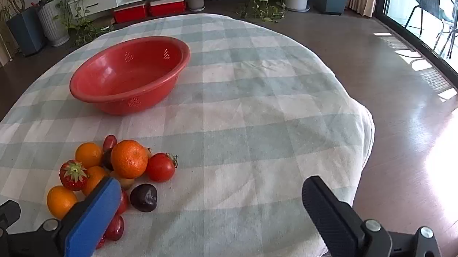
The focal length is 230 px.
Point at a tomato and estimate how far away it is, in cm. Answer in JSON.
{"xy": [162, 165], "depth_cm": 22.4}
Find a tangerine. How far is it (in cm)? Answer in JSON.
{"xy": [129, 158], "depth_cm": 20.4}
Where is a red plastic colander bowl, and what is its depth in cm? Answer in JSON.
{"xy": [131, 76], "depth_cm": 39.4}
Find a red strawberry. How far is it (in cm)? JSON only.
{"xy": [72, 173], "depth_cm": 18.7}
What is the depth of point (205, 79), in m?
0.369
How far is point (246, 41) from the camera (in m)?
0.460
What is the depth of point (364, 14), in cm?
184.2
